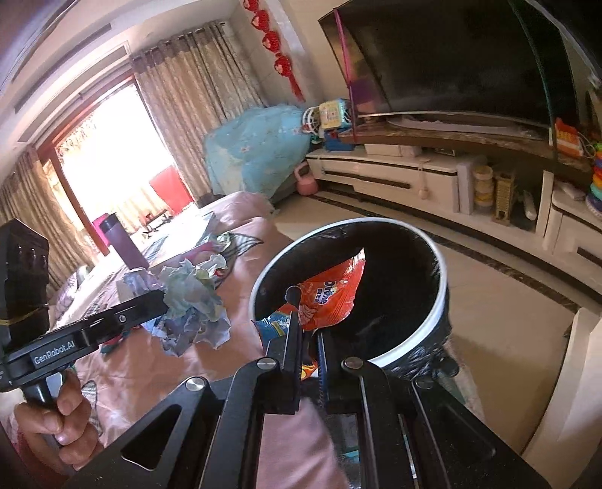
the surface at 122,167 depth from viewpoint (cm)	240.2
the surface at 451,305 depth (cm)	63.3
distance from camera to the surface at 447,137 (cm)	65.2
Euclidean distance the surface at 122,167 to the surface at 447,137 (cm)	375.2
